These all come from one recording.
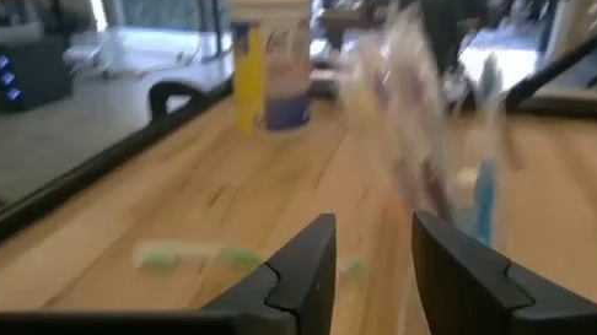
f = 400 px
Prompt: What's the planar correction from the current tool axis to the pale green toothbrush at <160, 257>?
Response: Move 16.6 cm left and 14.0 cm down.

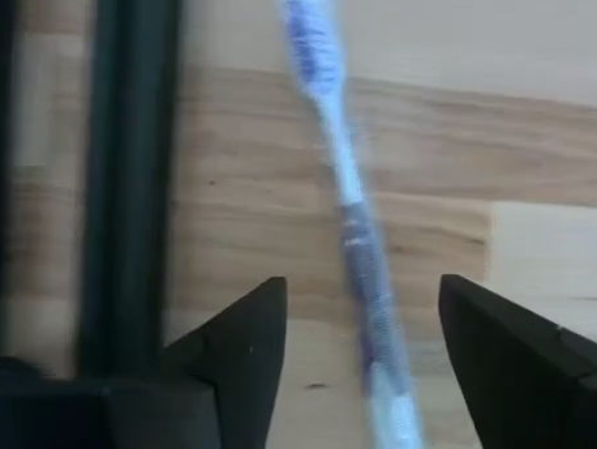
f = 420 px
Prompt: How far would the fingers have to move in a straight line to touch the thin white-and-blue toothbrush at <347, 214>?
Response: About 3.6 cm.

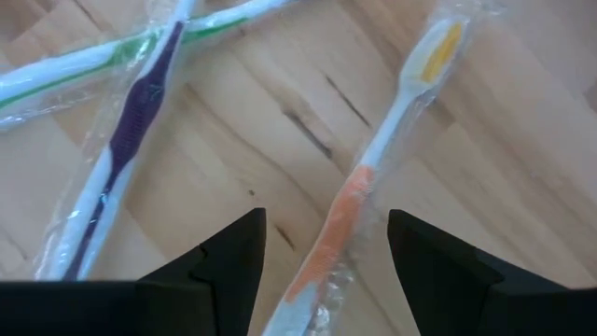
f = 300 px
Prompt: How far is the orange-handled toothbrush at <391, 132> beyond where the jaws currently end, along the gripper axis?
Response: Something like 2.5 cm.

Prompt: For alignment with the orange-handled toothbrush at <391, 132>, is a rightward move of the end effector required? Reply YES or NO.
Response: YES

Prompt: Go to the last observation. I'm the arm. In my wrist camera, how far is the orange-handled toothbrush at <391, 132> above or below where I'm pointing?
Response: A correction of 2.6 cm up.

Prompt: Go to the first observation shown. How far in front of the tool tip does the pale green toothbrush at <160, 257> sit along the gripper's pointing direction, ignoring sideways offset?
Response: 19.3 cm ahead.

